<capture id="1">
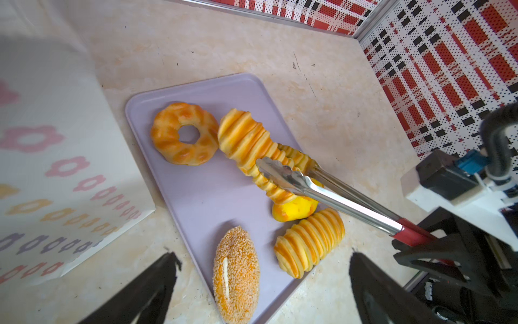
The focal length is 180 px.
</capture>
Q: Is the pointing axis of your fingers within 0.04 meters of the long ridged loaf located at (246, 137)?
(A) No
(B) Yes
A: B
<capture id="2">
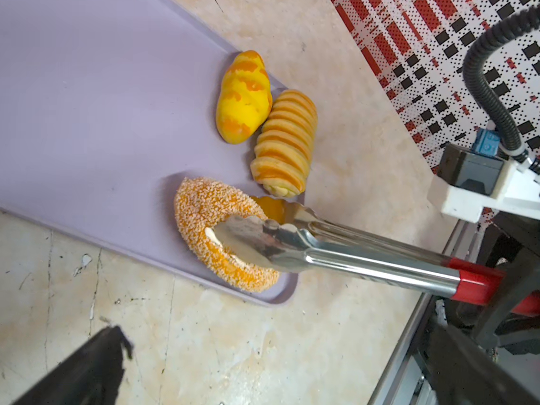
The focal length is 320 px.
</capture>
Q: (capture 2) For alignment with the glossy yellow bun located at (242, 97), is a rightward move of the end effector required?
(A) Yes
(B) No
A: B
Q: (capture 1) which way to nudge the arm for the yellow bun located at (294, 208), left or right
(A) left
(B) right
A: B
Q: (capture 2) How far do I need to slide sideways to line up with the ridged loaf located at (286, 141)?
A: 0.014 meters right.
